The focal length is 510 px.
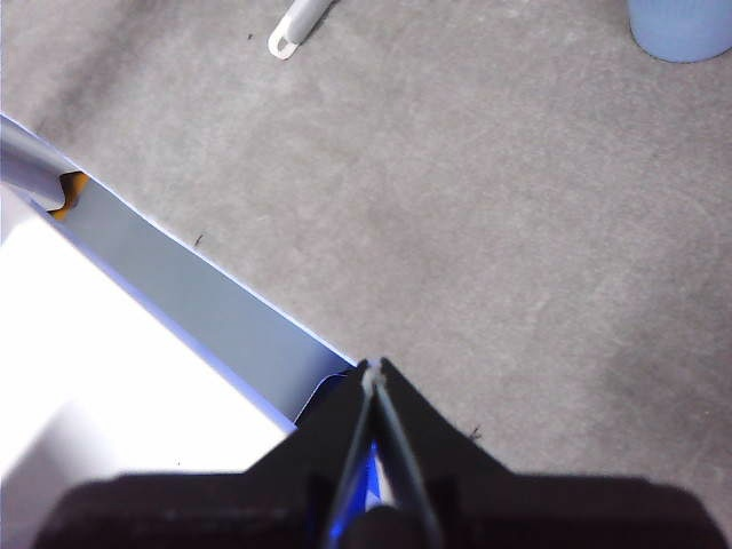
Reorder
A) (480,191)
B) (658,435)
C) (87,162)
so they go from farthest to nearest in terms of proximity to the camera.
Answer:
(87,162) → (480,191) → (658,435)

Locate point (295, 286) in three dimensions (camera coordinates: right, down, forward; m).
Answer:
(-0.048, 0.008, 0.311)

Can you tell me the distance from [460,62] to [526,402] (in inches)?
7.80

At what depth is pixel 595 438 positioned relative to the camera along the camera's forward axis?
233 millimetres

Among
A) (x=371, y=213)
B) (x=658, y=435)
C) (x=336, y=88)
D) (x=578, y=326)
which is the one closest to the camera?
(x=658, y=435)

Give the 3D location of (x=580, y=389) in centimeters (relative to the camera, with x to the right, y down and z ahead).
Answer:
(9.5, 5.4, 24.0)

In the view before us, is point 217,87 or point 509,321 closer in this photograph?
point 509,321

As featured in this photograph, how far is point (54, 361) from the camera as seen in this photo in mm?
368

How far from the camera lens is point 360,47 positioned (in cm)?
33.8

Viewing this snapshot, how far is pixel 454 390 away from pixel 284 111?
0.707 ft

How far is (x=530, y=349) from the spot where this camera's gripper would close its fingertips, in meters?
0.14

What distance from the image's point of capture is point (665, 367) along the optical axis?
230 mm

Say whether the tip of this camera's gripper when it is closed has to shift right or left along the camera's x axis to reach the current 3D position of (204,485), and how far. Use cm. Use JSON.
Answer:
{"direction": "left", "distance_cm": 1.8}

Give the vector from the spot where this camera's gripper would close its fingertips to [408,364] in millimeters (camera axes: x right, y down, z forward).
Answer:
(18, 23, 140)

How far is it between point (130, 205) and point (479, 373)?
0.28 metres

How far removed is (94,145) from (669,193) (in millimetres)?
404

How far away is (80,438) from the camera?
0.34m

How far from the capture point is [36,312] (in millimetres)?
388

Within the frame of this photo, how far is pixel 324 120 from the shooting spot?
335 millimetres

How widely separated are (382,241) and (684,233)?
15.0cm

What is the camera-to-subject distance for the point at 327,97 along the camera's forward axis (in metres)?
0.34

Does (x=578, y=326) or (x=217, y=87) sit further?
(x=217, y=87)

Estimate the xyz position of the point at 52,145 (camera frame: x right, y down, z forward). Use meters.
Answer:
(-0.269, -0.106, 0.432)

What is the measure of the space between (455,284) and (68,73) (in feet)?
1.31

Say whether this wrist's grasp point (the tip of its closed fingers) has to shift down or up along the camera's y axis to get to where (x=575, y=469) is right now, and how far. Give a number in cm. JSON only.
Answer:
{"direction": "down", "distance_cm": 6.3}

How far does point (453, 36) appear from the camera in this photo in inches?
12.36

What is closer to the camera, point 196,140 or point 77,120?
point 196,140
